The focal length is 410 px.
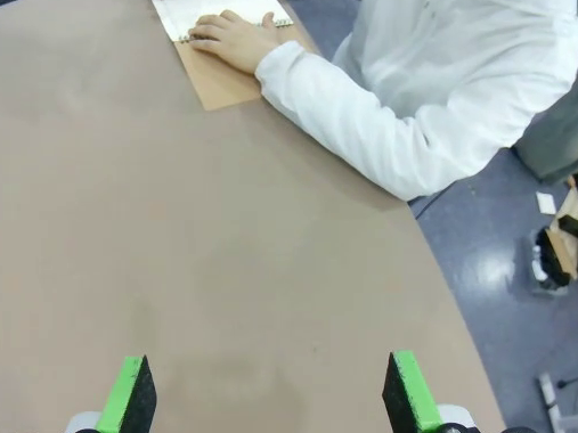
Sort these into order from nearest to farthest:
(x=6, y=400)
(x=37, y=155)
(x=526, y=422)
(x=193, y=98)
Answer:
(x=6, y=400) → (x=37, y=155) → (x=193, y=98) → (x=526, y=422)

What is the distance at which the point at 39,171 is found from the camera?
457mm

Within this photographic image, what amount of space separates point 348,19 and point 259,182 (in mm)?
1880

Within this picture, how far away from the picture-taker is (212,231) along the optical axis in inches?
18.86

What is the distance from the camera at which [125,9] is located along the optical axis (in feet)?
1.969

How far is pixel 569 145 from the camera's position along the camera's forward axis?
65.27 inches

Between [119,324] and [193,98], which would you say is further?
[193,98]

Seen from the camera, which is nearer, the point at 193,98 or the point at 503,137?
the point at 503,137

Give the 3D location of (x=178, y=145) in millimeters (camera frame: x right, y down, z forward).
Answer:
(-141, -93, 515)

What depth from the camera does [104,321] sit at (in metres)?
0.407

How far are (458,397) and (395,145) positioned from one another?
13.05 inches

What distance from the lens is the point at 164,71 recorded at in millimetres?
561

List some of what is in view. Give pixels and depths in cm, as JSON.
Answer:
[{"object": "notebook", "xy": [224, 5], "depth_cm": 64.0}]

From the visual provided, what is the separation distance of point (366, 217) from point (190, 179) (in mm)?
229

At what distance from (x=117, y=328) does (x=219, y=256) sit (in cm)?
14.1

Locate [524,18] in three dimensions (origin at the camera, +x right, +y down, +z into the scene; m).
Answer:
(0.299, -0.256, 0.425)

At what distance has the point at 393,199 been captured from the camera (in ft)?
1.830

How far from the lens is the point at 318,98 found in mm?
521
